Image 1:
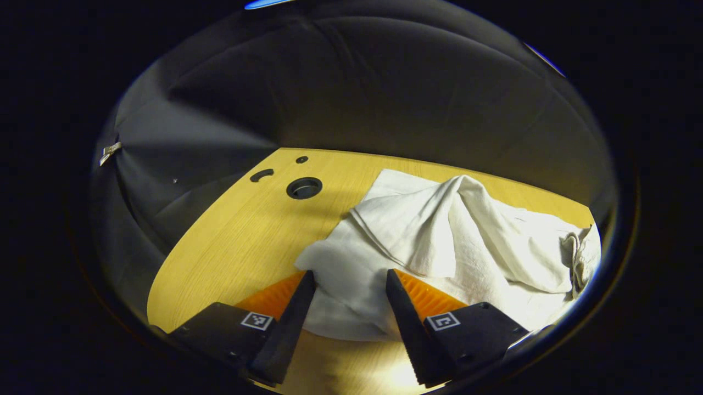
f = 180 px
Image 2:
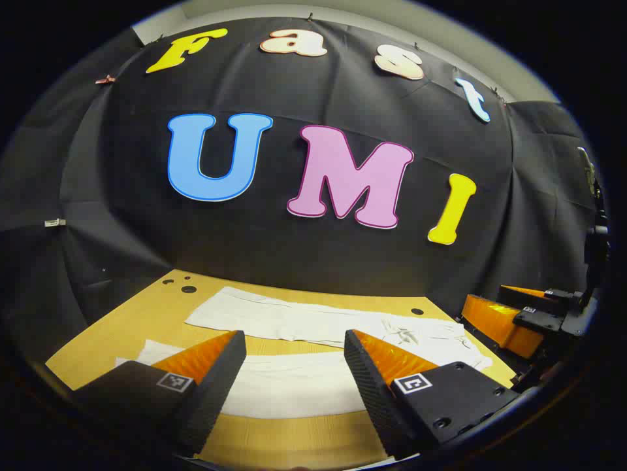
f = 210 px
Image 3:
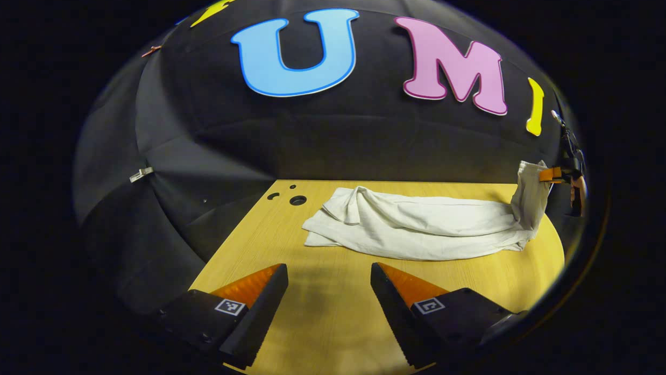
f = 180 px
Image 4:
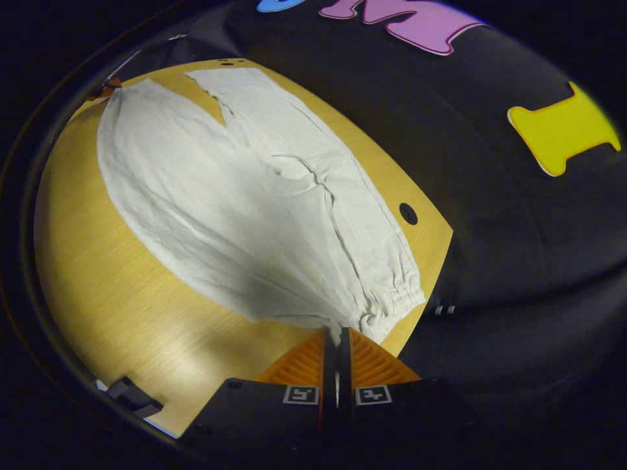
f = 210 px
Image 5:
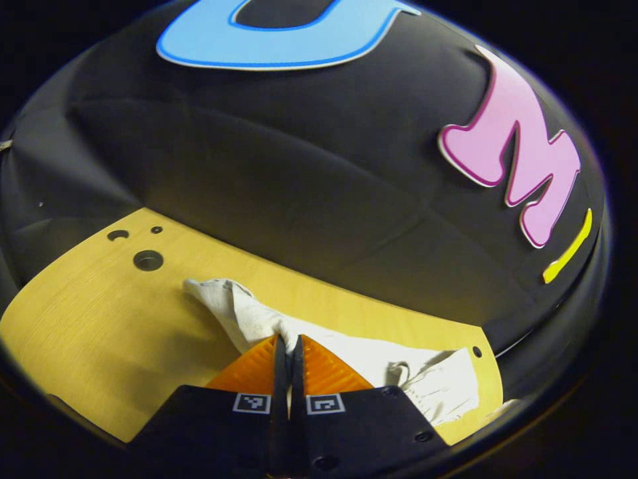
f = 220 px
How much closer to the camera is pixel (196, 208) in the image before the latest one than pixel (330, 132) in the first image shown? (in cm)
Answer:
7.9 cm
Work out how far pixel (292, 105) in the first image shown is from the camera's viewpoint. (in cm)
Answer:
22.9 cm
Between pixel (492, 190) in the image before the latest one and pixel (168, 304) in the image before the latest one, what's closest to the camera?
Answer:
Pixel (168, 304) in the image before the latest one
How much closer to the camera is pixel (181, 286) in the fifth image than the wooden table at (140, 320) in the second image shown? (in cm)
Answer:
10.7 cm
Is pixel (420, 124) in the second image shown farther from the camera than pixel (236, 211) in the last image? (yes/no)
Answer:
Yes
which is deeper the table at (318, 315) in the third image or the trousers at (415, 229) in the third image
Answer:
The trousers
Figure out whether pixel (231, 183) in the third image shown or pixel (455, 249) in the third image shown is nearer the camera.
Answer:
Pixel (455, 249) in the third image shown
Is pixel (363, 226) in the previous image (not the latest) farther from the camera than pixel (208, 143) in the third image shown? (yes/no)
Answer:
No
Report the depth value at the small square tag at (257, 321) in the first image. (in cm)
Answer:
5.4 cm
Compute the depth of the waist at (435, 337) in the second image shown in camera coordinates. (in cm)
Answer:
48.6 cm
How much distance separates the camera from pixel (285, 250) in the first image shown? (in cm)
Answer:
16.3 cm
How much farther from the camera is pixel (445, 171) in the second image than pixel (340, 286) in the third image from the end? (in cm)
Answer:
32.9 cm
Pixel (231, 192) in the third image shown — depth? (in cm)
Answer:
61.0 cm
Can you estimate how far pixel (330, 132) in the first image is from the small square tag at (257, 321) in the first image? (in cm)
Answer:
29.5 cm
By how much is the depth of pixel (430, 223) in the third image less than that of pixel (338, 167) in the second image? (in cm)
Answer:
19.9 cm
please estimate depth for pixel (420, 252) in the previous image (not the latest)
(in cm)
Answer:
36.1 cm
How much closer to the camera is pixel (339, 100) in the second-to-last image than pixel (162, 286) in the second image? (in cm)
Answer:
15.4 cm
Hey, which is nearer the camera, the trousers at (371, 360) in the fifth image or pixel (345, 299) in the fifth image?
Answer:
The trousers at (371, 360) in the fifth image
